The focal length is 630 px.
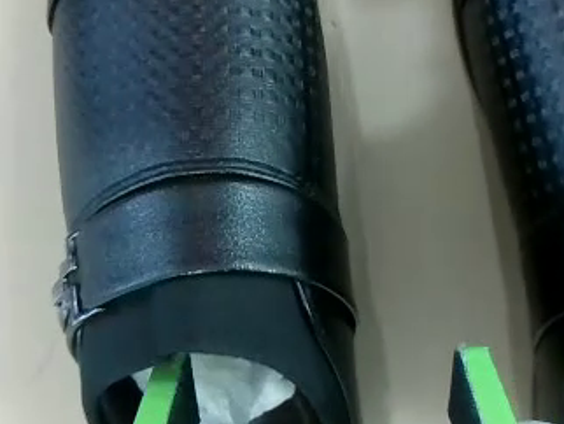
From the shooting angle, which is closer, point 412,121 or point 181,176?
point 181,176

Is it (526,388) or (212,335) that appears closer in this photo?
(212,335)

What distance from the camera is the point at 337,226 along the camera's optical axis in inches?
6.23

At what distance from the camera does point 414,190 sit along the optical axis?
0.704 ft

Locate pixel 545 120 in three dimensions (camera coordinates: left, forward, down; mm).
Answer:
(-67, 151, -23)

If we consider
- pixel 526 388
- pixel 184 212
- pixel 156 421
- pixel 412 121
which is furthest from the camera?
pixel 526 388

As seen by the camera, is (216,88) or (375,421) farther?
(375,421)

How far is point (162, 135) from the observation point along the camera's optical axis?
0.145m

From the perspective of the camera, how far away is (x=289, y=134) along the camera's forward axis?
6.01 inches

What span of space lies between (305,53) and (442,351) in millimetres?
127

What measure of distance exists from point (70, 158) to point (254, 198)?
56 millimetres

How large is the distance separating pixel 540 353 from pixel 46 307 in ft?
0.597

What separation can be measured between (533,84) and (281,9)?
0.069 metres

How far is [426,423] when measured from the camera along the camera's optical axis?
0.238 m

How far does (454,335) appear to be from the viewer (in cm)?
22.7

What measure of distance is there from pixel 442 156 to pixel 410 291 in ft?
0.164

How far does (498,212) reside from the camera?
214 mm

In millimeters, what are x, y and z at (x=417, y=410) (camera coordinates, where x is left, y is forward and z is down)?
(-52, 237, 78)

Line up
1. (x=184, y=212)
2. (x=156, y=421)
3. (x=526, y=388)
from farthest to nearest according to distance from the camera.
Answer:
(x=526, y=388) → (x=184, y=212) → (x=156, y=421)

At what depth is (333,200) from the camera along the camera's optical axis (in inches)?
6.40

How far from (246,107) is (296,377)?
0.206 ft

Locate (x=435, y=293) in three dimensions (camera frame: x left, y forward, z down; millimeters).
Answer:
(-55, 224, 30)

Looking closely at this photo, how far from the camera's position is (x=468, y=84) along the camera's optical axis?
0.204 meters
